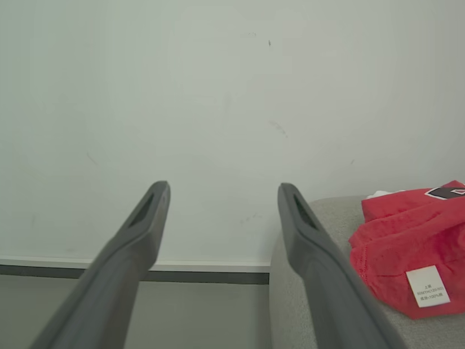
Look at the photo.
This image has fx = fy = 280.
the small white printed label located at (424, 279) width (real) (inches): 1.0
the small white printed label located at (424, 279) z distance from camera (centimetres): 24.4
